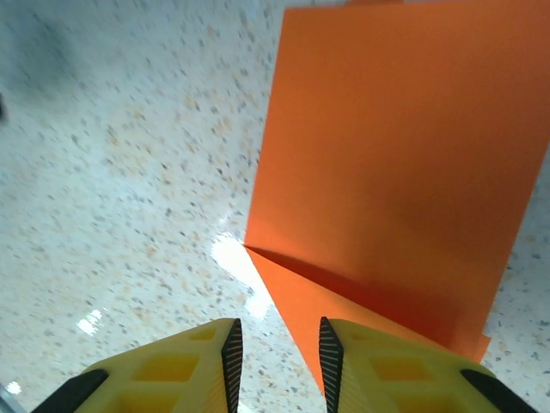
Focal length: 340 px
Tell me the distance from the viewpoint to the point at column 209, row 95. (in cm) Number only. -> 14.8
Please tell me the depth of the point at column 302, row 365 as seen from the camera. (in cm) Number only. -> 14.5
Which one is more in the foreground, the point at column 521, row 181 or the point at column 220, row 179? -> point at column 521, row 181
Less than 28 centimeters between the lens and the point at column 360, row 284? Write 1 for yes and 0 for no. -> 1
What depth does the camera see the point at column 286, row 385 at in cm? Number only. -> 14.9
So how far away from us is the point at column 205, row 54 in this picture in cm? Number only. -> 14.6
